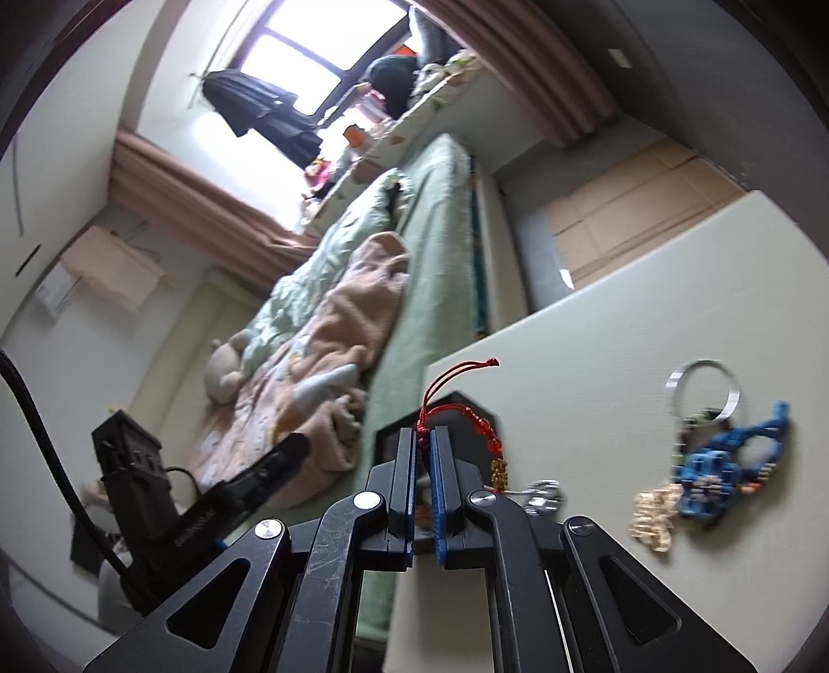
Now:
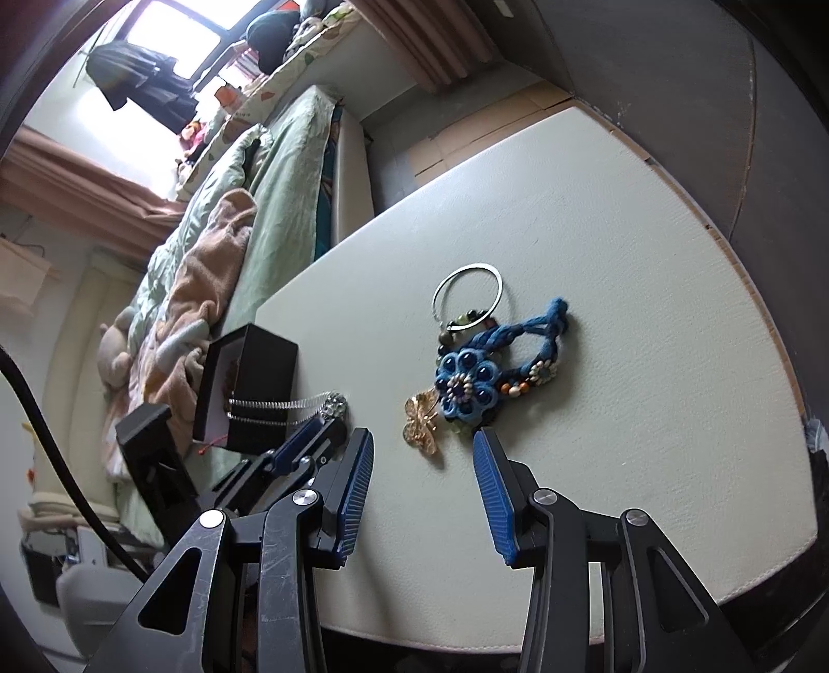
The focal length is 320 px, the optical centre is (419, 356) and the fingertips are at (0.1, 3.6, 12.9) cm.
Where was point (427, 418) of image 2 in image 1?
[665, 516]
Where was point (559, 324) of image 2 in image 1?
[784, 427]
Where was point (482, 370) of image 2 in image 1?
[727, 471]
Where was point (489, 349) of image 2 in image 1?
[730, 450]
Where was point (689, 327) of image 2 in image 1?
out of view
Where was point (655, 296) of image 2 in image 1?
out of view
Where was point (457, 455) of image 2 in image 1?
[686, 551]
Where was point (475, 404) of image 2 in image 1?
[716, 503]
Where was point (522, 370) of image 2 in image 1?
[754, 470]
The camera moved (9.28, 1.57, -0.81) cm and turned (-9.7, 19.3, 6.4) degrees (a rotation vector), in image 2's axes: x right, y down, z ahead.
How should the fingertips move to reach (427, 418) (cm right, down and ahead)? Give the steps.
Same point in image 1: (665, 516)
Lens distortion: too large to triangulate
Estimated depth ≈ 19.1 cm
Right of the camera = (x − centre x) × depth / focal length = (427 − 419) × 19.1 / 320 = 0.5 cm
Down from the camera = (y − centre y) × depth / focal length = (418 − 356) × 19.1 / 320 = 3.7 cm
Offset = (right, down, depth) − fingertips = (0.5, 3.7, 19.1) − (0.1, 3.6, 12.9) = (0.4, 0.1, 6.2) cm
If I closed now, would that point be between the fingertips? no
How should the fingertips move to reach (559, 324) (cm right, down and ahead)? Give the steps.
Same point in image 1: (784, 427)
Lens distortion: too large to triangulate
Estimated depth ≈ 15.4 cm
Right of the camera ≈ 7.3 cm
Down from the camera ≈ -1.6 cm
Offset = (right, down, depth) − fingertips = (7.3, -1.6, 15.4) − (0.1, 3.6, 12.9) = (7.2, -5.2, 2.5) cm
If I closed now, would that point be between the fingertips? no
